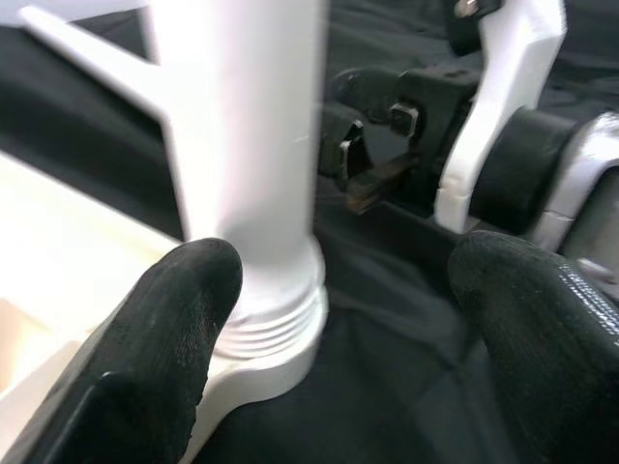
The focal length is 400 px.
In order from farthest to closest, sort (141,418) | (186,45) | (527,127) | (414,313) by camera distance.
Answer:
(414,313) > (527,127) > (186,45) > (141,418)

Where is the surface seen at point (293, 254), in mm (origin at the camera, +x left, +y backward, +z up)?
(7, -133, -8)

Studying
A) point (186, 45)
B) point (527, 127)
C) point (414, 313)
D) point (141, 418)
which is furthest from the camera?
point (414, 313)

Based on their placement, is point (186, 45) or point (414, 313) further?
point (414, 313)

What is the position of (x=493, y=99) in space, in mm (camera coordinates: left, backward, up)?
(-60, -132, 45)

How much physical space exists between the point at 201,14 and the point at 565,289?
8.8 cm

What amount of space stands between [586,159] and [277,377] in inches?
5.08

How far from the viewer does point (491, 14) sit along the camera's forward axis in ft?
0.423

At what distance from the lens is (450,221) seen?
15.9 centimetres

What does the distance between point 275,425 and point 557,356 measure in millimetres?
116

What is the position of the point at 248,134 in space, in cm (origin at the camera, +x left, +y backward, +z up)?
(1.7, -9.7, 2.4)

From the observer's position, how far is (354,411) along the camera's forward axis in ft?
0.509

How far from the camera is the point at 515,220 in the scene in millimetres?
138

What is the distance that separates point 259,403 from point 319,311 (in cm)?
4.4

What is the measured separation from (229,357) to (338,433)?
5.2 centimetres

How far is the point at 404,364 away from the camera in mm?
170

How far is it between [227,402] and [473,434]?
96 mm

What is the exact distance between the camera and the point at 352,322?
0.605 feet

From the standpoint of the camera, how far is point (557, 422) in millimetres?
64

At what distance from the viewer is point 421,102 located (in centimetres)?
15.4

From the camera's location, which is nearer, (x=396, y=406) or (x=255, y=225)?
(x=255, y=225)

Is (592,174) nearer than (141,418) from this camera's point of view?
No

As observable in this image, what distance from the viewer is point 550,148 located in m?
0.127
